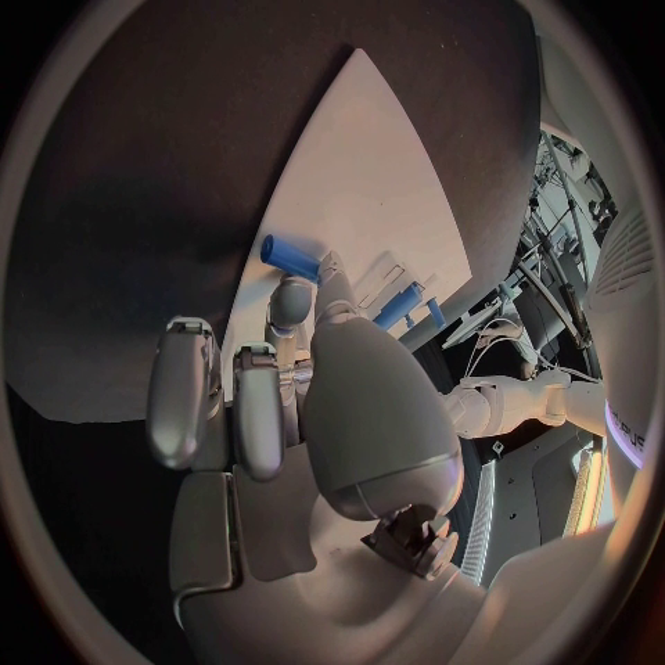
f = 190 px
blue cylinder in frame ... Yes
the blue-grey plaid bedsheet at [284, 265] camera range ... Can't see any blue-grey plaid bedsheet
